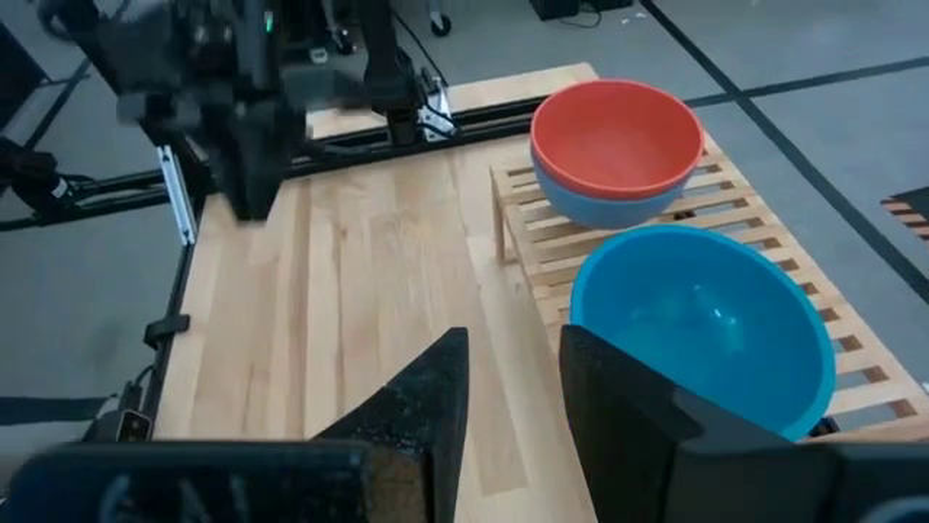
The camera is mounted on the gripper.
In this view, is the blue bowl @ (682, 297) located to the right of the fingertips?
yes
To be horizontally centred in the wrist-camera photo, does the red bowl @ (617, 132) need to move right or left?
left
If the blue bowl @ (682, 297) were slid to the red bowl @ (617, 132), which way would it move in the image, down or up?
up
